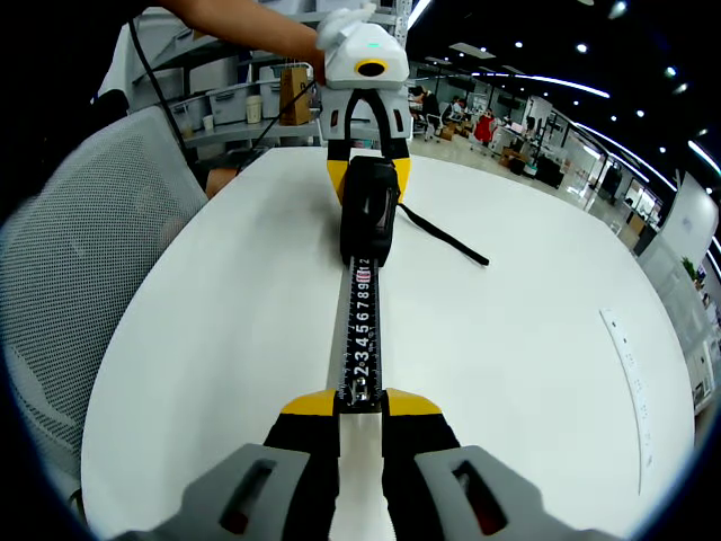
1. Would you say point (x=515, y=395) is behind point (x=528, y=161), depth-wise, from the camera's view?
no
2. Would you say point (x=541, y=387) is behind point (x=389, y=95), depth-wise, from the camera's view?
no
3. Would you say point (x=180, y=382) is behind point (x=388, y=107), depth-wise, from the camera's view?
no
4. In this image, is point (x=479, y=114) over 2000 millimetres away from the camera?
yes
